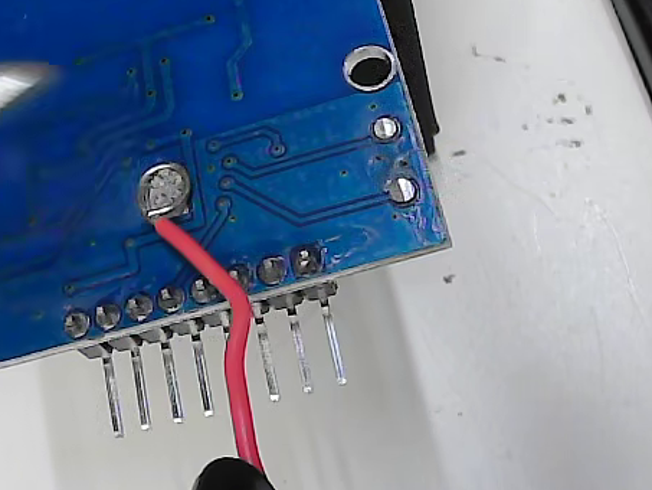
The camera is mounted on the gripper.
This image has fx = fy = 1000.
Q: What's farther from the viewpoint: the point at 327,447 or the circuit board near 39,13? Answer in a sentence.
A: Comparing the point at 327,447 with the circuit board near 39,13, the object at greater depth is the point at 327,447.
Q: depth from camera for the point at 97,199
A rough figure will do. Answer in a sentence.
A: The camera sees the point at 97,199 at a depth of 6 inches.
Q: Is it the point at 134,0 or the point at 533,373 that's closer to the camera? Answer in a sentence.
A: Of the point at 134,0 and the point at 533,373, nearest the camera position is the point at 134,0.
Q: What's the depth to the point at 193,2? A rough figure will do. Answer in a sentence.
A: The z-distance from the camera to the point at 193,2 is 7 inches.
